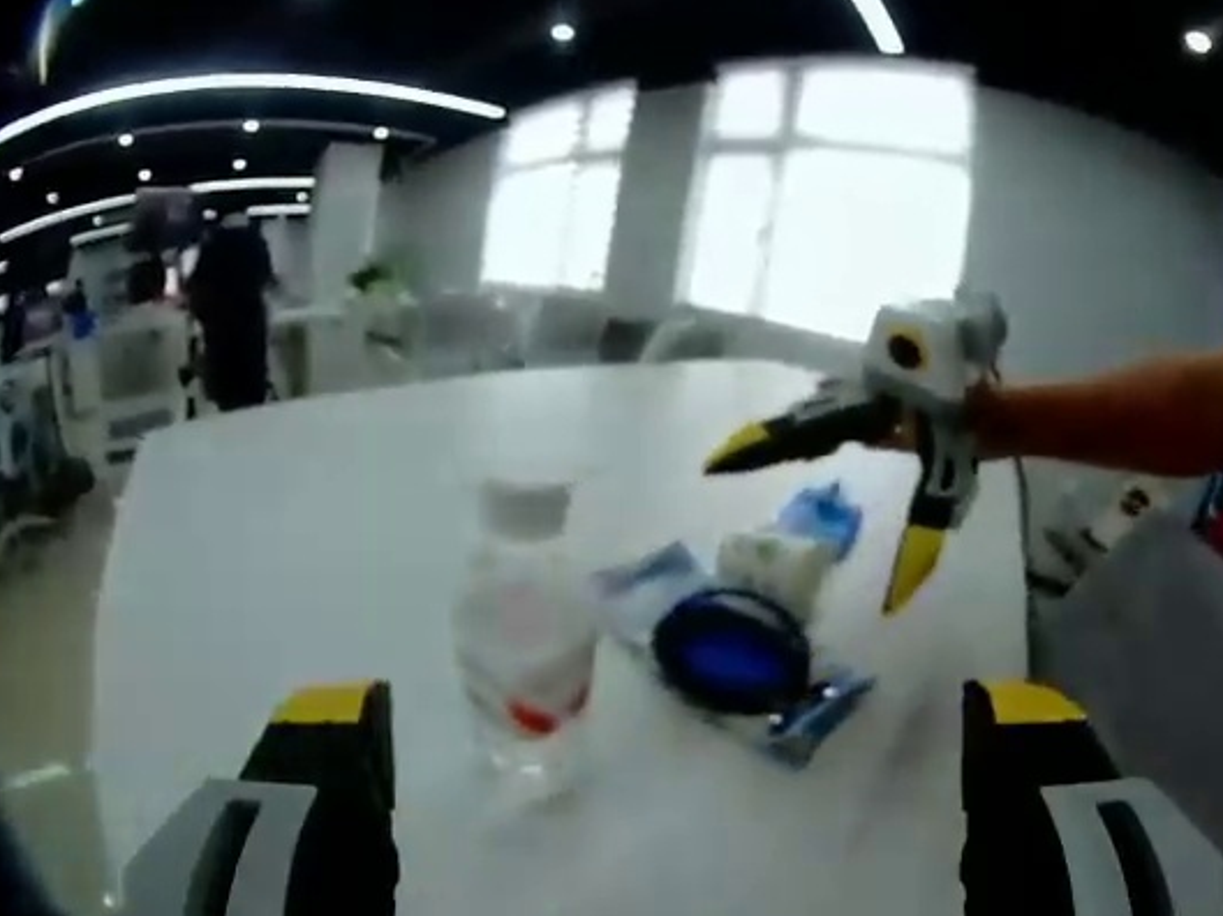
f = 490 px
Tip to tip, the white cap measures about 3.2 cm.
